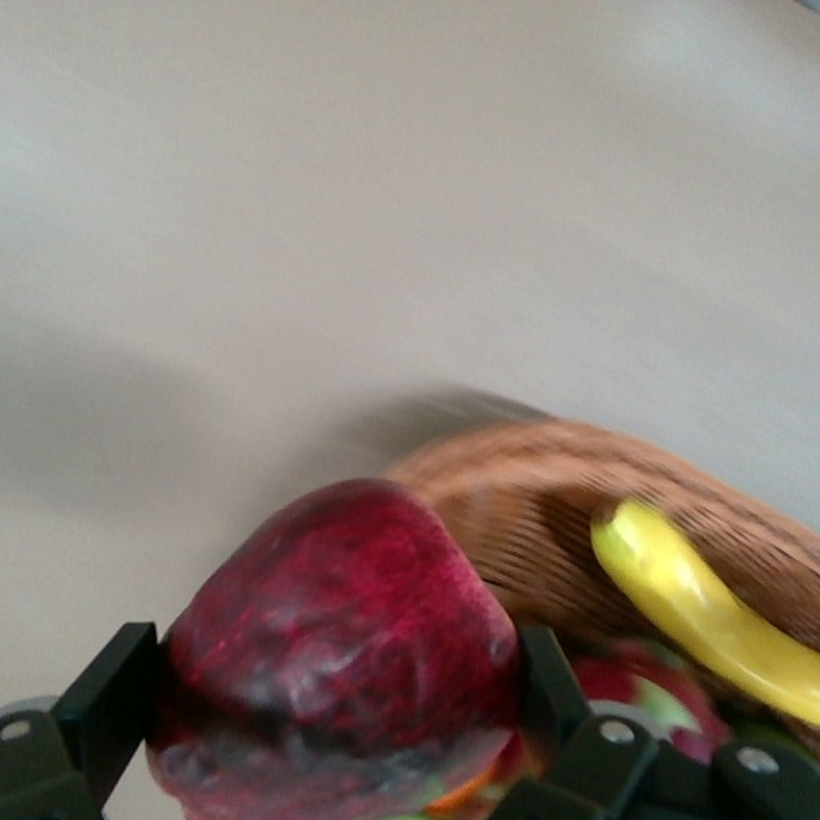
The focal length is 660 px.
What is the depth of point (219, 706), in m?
0.127
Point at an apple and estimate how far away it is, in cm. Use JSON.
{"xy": [339, 641], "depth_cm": 12.3}
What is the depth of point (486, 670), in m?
0.132
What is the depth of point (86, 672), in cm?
12.7
